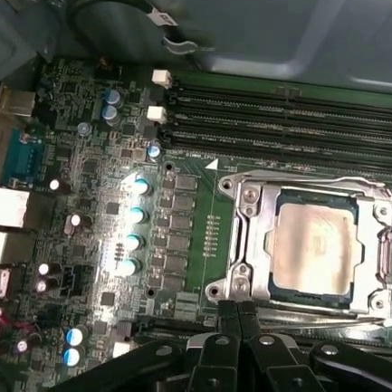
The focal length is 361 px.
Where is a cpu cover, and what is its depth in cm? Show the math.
Location: (254, 229)
Edge pixels: (304, 328), (315, 178)
Apparent size = √((315 - 304)² + (328 - 178)²) = 150 px
True size ≈ 7.6 cm
Distance = focal length · true size / apparent size = 361 · 7.6 / 150 = 18.3 cm
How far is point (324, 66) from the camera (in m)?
0.186
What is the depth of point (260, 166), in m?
0.194
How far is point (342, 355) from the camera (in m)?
0.101
